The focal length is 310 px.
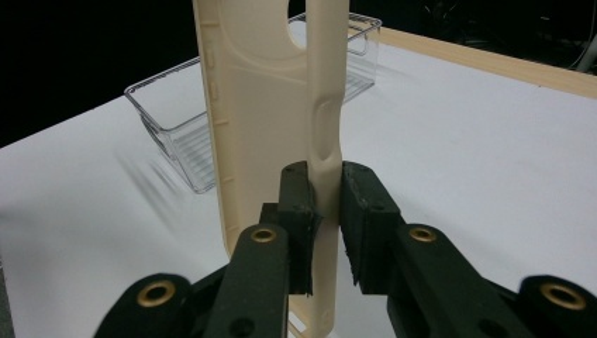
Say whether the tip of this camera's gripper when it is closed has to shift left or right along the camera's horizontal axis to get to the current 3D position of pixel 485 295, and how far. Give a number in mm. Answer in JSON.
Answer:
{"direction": "right", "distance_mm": 23}

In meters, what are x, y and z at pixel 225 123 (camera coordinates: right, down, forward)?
(-0.029, -0.018, 0.124)

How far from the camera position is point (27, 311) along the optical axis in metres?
0.21

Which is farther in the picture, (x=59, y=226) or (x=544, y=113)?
(x=544, y=113)

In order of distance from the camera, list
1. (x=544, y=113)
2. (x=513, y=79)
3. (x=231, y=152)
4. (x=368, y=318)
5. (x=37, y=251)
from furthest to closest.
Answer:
(x=513, y=79)
(x=544, y=113)
(x=37, y=251)
(x=368, y=318)
(x=231, y=152)

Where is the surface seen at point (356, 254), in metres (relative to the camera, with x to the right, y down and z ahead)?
(0.015, 0.022, 0.078)

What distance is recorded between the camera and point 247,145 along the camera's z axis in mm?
120

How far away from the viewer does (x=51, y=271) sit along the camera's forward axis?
0.23 metres

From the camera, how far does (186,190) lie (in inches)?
11.04

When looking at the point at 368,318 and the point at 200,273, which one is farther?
the point at 200,273

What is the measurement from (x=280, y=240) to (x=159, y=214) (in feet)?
0.75

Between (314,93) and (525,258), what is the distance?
0.21 meters

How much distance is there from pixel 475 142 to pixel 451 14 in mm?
1794

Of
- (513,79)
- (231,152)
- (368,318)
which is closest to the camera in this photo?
(231,152)

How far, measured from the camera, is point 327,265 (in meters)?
0.10

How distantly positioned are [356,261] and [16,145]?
45.2 centimetres

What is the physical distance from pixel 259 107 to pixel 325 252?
0.05 metres

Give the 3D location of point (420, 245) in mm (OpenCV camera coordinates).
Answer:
(27, 17, 67)

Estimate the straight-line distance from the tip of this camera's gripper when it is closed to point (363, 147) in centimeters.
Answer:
19.4

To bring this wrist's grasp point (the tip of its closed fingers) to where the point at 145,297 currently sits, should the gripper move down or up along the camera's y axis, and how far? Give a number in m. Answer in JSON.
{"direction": "down", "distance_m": 0.017}

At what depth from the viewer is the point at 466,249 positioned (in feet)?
0.69

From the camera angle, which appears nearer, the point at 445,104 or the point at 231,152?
the point at 231,152

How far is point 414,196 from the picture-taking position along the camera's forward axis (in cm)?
24.7

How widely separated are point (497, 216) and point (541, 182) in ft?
0.18

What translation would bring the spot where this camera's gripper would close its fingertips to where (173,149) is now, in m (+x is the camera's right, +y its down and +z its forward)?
(-0.108, -0.021, 0.133)

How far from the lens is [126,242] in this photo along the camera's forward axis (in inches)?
9.65

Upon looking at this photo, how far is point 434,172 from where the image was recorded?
0.865ft
